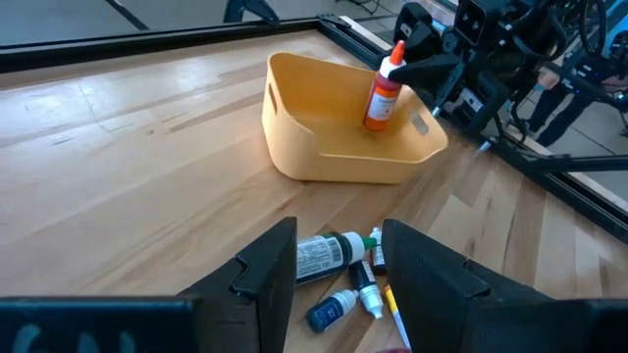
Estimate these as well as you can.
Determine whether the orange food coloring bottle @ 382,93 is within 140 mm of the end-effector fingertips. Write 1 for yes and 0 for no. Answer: 0
